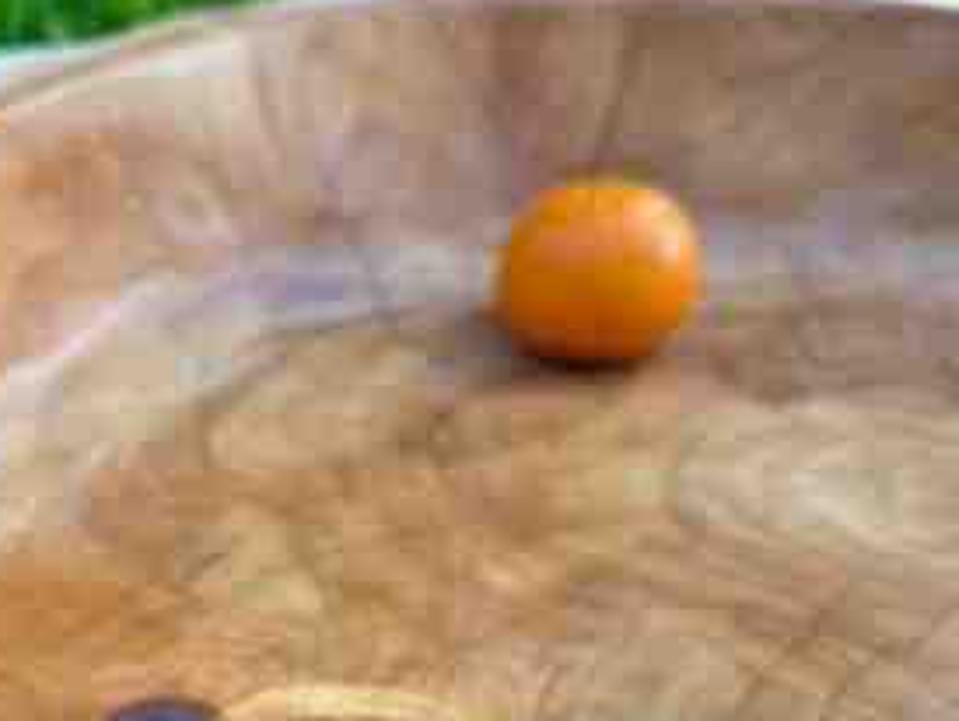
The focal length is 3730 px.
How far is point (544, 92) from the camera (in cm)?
75.3
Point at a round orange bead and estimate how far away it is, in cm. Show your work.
Position in the image: (600, 274)
Opposite edges: (498, 309), (698, 236)
Apparent size = sqrt((698 - 498)^2 + (309 - 236)^2) = 213 px
True size: about 4.1 cm
Distance = focal length * true size / apparent size = 3730 * 4.1 / 213 = 71.8 cm
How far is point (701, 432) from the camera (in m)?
0.707
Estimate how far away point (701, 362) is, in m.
0.728
